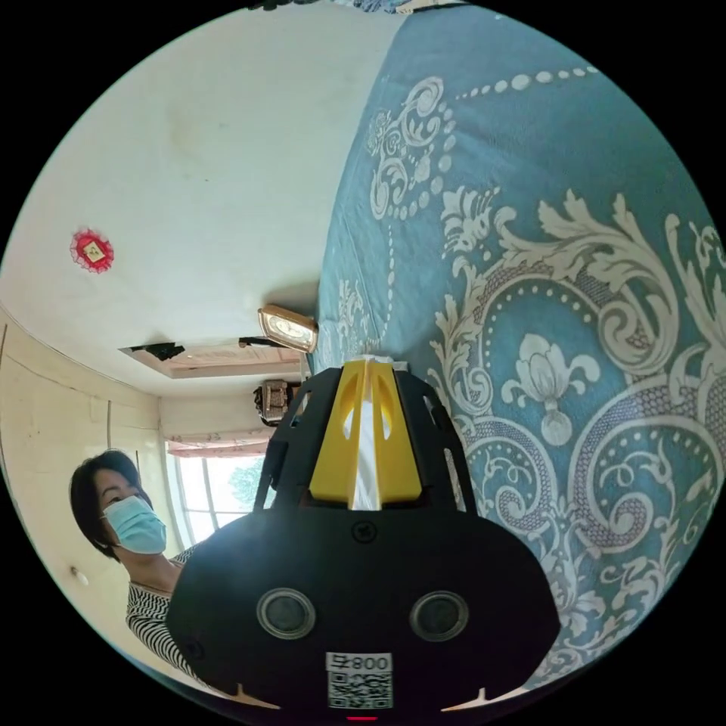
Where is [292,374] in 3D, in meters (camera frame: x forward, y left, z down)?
(2.922, 1.050, 0.098)

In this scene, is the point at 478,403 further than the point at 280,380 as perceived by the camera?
No

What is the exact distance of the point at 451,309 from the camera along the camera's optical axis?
0.613 feet

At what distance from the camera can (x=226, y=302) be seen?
44.39 inches

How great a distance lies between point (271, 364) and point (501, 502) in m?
2.94

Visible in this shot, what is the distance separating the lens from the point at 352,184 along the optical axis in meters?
0.44

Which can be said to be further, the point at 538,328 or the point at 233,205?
the point at 233,205

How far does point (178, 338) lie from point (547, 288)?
7.087ft

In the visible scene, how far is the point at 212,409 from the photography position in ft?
10.79

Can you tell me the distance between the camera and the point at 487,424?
0.15 metres

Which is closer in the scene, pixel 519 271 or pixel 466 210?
pixel 519 271

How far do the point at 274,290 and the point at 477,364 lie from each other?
1235mm

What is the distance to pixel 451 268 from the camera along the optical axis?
0.18 m

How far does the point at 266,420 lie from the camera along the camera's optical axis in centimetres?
286.3

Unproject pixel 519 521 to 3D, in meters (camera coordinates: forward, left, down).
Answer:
(0.109, -0.118, 0.117)

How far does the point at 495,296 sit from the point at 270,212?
859 millimetres

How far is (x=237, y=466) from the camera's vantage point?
3.38m

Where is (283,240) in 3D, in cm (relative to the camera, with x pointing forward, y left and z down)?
(78.0, 35.4, -55.4)

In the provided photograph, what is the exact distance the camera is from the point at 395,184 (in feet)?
0.84

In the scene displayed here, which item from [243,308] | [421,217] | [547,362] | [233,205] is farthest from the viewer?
[243,308]

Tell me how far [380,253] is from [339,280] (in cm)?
34.7

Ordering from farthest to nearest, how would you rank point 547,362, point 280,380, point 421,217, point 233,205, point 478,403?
point 280,380, point 233,205, point 421,217, point 478,403, point 547,362

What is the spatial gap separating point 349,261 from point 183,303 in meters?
1.21
